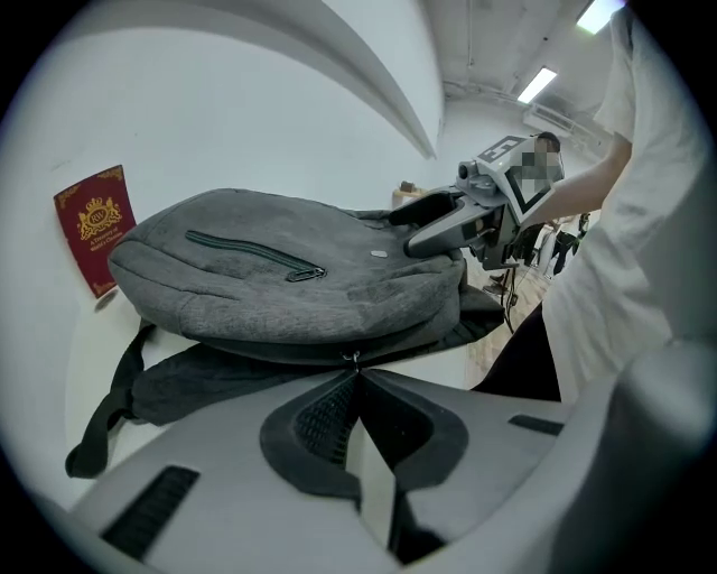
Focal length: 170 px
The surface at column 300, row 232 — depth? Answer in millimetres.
199 mm.
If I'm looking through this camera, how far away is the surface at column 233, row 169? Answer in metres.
Roughly 0.362 m.
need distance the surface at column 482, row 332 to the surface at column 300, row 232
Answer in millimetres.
I'd say 234 mm.
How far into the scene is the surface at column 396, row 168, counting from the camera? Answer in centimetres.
Roughly 143.1 cm.
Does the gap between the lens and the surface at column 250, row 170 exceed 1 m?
no
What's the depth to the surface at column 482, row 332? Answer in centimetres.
The camera is 14.7 cm from the surface at column 482, row 332.
